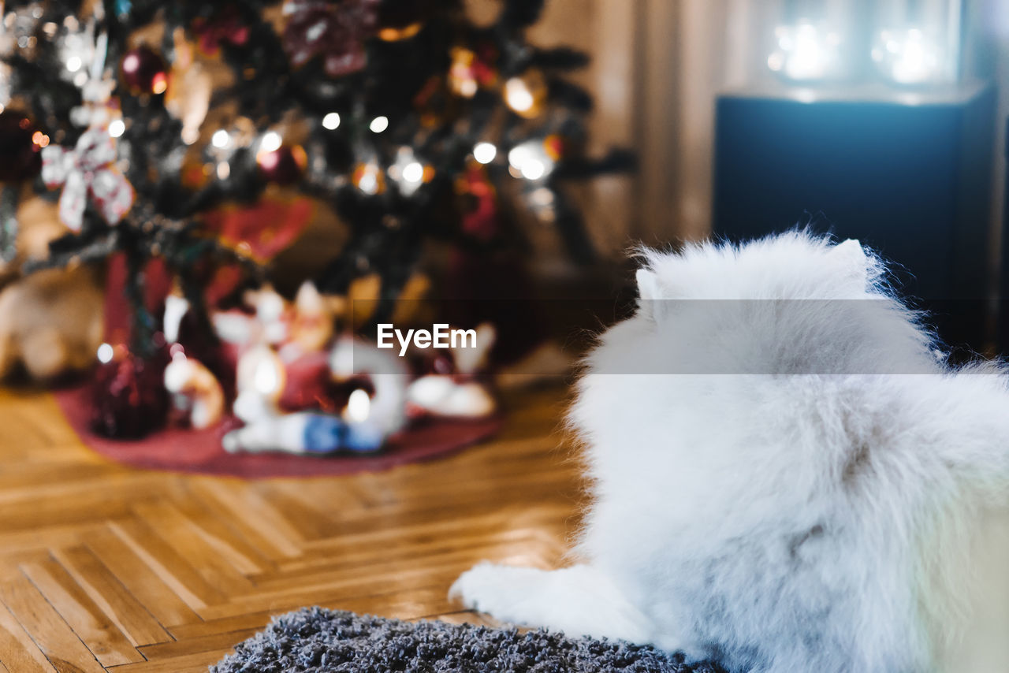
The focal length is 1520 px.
Query: I'd like the distance from the camera to the red christmas ornament seen at column 129, row 395.
(a) 0.54 m
(b) 1.09 m
(c) 2.18 m
Result: c
Query: Guess how far the red tree skirt is from the lens.
(a) 1.06 m
(b) 2.11 m
Result: b
Query: Estimate the distance from the camera to the point at column 84, row 106.
(a) 1.06 m
(b) 0.76 m
(c) 1.49 m
(d) 2.09 m
Result: d
Query: Would the point at column 698, row 124 be farther from the viewpoint than the point at column 962, row 522?
(a) No
(b) Yes
Result: b
Query: Work out how far the point at column 291, row 213 is from the camera's viewpoint.
(a) 2.34 m
(b) 4.85 m
Result: a
Query: Report the point-to-point distance between the point at column 698, row 124 and the red christmas ornament seen at column 129, row 395.
(a) 1.24 m
(b) 0.87 m
(c) 0.43 m
(d) 0.61 m
Result: a
Query: Give an estimate of the distance between the red tree skirt seen at column 267, row 465 and the point at column 291, row 213.
(a) 0.44 m
(b) 0.93 m
(c) 0.21 m
Result: a
